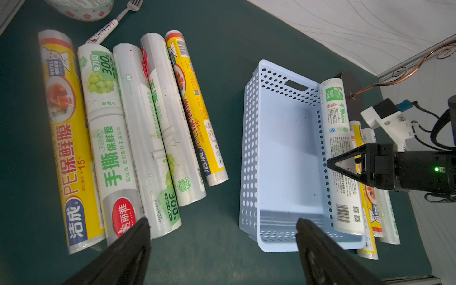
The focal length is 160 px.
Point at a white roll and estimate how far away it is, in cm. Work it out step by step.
Position in the image: (160, 208)
Edges: (125, 43), (166, 233)
Span in the image = sqrt((166 - 125)^2 + (233 - 43)^2) = 194 px
Real span ≈ 29.5 cm
Distance = focal length * real span / span in the image = 160 * 29.5 / 194 = 24.3 cm
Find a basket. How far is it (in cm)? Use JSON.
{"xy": [285, 192], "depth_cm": 37.0}
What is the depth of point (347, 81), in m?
0.569
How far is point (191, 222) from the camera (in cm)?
28.3
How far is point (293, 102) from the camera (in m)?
0.455
